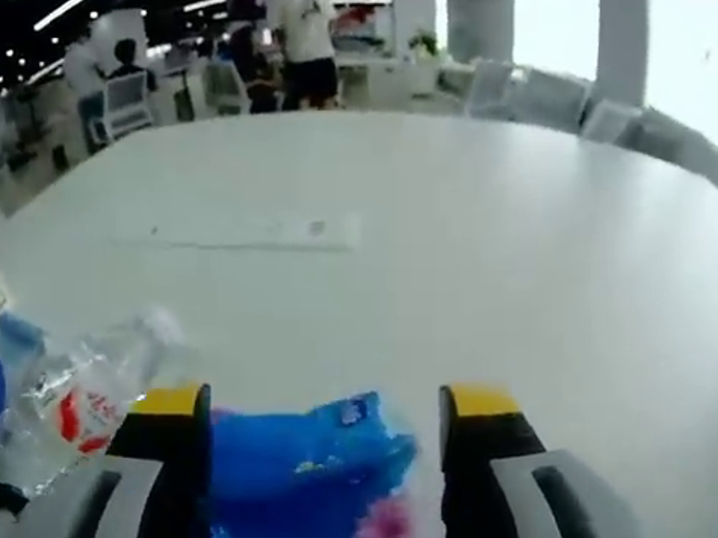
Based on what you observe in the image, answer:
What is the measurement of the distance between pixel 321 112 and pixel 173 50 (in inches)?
113.27

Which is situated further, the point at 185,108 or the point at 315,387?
the point at 185,108

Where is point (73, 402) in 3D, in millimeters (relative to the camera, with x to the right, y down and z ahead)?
(-151, 78, 111)

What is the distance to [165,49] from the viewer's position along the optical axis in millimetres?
2230

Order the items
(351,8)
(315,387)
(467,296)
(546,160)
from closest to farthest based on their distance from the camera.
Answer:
(315,387) → (467,296) → (546,160) → (351,8)

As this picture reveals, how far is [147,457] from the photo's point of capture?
56mm

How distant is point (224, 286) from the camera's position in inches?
10.15

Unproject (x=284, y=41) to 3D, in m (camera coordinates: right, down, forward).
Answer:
(-0.506, -1.685, 1.897)

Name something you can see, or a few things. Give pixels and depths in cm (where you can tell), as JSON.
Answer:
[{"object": "long white table", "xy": [467, 241], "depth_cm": 31.5}, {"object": "thin strip", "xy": [248, 228], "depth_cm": 32.8}, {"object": "bottle", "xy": [82, 392], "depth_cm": 11.8}, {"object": "blue packet", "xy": [309, 482]}]

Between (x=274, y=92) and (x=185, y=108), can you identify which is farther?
(x=185, y=108)

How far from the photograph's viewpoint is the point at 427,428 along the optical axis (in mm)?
169

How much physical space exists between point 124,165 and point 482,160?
717 mm

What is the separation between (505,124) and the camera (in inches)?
29.16

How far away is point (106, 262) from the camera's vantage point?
0.907 ft

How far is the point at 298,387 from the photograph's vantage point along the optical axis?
0.190 metres

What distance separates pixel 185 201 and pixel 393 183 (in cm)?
28.3

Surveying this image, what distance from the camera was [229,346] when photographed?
0.210 metres

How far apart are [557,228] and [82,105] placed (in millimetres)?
3751
